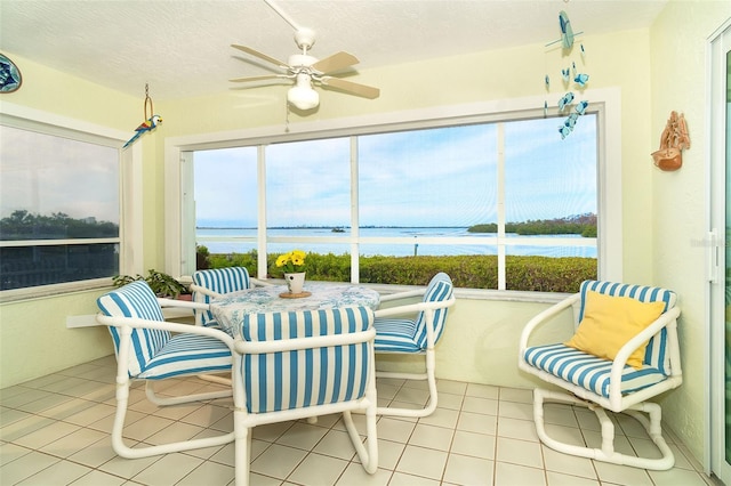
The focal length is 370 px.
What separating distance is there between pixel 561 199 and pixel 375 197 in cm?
154

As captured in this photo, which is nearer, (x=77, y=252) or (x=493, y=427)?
(x=493, y=427)

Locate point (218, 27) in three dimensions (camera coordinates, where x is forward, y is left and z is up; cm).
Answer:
(256, 101, 149)

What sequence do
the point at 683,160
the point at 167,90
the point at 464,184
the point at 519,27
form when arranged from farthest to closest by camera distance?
the point at 167,90, the point at 464,184, the point at 519,27, the point at 683,160

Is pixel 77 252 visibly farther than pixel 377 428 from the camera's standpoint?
Yes

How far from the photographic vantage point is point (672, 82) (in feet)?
7.29

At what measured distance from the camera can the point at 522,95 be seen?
2811 millimetres

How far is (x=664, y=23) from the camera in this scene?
7.62ft

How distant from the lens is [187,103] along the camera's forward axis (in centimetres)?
392

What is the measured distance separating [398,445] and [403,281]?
1.52 m

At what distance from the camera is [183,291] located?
3.99 meters

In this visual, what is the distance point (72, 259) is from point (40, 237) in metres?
0.34

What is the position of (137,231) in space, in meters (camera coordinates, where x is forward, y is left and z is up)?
(3.96, 2.43, 0.13)

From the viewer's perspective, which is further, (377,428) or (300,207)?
(300,207)

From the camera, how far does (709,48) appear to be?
1842mm

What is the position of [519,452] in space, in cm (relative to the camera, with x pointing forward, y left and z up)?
(206, -85, -116)

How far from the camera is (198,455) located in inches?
80.7

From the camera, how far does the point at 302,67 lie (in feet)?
7.04

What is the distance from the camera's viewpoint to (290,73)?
2.24 meters

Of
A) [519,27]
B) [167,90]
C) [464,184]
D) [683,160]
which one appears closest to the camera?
[683,160]

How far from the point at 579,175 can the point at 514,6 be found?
130 cm

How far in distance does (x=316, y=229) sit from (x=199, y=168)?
5.31 feet

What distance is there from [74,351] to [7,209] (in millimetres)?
1373
